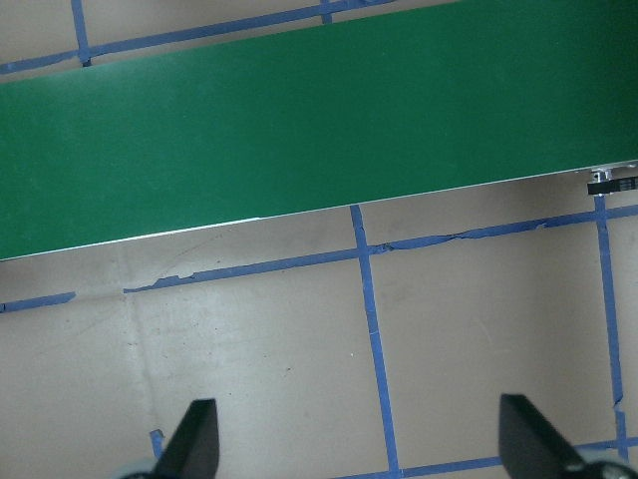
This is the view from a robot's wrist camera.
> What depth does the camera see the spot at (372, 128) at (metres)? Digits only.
0.39
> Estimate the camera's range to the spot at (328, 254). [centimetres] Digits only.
47
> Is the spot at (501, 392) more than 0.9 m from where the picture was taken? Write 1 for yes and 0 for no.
0
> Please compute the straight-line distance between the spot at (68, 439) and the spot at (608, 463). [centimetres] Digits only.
58
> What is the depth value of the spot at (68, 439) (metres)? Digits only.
0.50
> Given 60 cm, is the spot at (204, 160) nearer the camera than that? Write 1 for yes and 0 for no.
1
